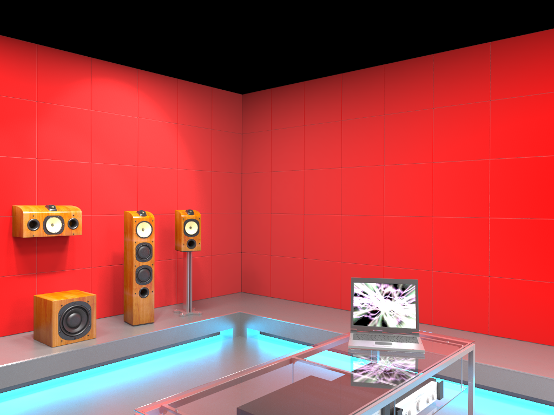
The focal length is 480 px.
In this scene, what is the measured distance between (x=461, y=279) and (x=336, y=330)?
1.20 metres

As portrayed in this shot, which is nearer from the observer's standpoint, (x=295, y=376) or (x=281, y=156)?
(x=295, y=376)

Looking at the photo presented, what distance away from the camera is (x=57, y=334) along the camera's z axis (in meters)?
3.71

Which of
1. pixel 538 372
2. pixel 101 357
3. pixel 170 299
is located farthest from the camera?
pixel 170 299

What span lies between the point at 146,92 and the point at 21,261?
2.07 m

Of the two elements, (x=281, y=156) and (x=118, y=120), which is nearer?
(x=118, y=120)

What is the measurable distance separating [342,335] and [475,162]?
2452 millimetres

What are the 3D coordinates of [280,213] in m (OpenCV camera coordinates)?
(0.04, 0.07, 5.64)

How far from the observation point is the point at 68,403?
326cm

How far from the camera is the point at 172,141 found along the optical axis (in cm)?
526

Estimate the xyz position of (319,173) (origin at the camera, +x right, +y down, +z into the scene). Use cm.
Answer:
(47, -37, 526)

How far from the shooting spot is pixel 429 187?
4433 millimetres

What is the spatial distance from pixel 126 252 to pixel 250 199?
1920 mm

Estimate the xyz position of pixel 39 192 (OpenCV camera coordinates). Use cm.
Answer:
(-208, -13, 420)

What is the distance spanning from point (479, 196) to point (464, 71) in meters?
1.11

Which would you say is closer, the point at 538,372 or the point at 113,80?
the point at 538,372

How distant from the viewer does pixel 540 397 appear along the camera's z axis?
10.2ft

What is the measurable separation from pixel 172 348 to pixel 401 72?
135 inches

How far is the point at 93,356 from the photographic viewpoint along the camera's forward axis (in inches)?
148

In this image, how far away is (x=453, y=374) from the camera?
349cm

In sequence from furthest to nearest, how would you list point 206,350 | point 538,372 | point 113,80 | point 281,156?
point 281,156 > point 113,80 > point 206,350 > point 538,372

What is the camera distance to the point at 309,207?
5355mm

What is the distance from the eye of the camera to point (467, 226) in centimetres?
420
